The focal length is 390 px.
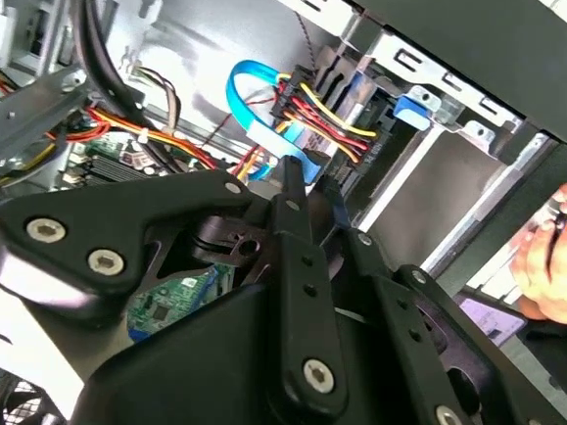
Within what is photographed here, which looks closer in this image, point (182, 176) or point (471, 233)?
point (182, 176)

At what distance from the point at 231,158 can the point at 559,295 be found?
374 millimetres

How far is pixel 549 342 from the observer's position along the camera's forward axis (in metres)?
0.587

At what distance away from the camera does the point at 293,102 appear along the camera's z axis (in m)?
0.185

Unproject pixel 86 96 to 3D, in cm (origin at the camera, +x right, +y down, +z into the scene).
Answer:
(-14.6, -8.6, 28.3)

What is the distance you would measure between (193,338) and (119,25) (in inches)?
9.41

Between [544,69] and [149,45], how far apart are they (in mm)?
267

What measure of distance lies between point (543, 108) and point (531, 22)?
0.126 feet

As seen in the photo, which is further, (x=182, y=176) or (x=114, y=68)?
(x=114, y=68)

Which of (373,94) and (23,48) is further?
(23,48)

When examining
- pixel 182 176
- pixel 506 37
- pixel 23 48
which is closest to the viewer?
pixel 182 176

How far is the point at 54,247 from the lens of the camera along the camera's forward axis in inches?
2.59

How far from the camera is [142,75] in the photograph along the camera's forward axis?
27.5 centimetres

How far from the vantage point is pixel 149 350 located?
0.063 meters

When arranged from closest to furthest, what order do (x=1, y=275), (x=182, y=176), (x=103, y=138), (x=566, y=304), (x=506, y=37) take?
1. (x=1, y=275)
2. (x=182, y=176)
3. (x=506, y=37)
4. (x=103, y=138)
5. (x=566, y=304)

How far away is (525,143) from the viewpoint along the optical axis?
184 mm

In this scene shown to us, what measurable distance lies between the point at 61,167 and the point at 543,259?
19.35 inches

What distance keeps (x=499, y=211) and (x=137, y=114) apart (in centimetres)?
21.3

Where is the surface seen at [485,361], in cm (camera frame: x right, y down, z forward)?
(4.8, 3.6, 9.3)

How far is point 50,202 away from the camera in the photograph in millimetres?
74

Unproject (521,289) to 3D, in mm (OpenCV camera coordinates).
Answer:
(282, 91, 461)

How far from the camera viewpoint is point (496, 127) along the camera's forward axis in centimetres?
18.9

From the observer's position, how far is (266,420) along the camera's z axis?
2.39 inches
